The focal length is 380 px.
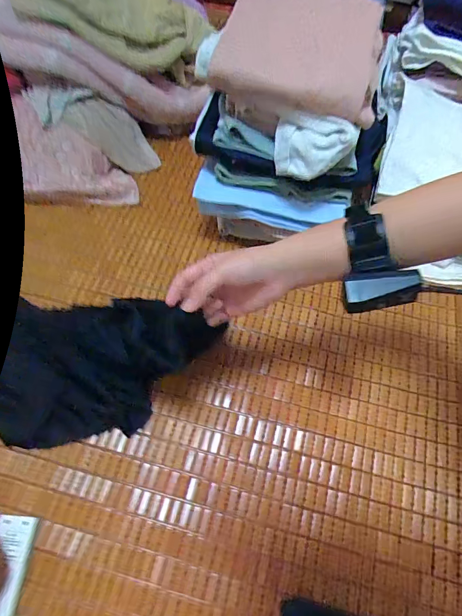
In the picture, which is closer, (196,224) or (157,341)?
(157,341)

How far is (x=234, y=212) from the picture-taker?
60.3 centimetres

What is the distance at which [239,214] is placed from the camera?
1.977 feet

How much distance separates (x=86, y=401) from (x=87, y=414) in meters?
0.018

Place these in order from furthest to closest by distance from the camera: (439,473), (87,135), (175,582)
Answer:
(87,135) → (439,473) → (175,582)

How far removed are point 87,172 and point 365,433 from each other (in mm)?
650

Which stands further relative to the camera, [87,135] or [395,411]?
[87,135]

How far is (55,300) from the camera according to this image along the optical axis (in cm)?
63.0

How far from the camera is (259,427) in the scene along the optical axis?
549mm

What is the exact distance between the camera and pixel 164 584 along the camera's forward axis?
0.464 meters

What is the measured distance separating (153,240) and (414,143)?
45.5 cm

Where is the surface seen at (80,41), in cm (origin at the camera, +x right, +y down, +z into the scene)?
(-25.4, -45.2, 64.7)

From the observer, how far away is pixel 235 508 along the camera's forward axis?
0.503m

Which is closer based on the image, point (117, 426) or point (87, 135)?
point (117, 426)

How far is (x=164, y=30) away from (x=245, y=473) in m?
0.834

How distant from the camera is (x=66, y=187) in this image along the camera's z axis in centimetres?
68.6

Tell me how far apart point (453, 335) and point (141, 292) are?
511 mm

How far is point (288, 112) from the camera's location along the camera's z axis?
1.695 feet

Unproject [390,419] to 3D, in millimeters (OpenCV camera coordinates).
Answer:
(231, 161, 554)

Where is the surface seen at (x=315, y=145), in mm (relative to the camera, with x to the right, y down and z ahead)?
(114, -219, 514)

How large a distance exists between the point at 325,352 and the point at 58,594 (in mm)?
469

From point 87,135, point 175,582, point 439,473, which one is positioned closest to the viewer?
point 175,582

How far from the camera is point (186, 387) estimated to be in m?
0.567
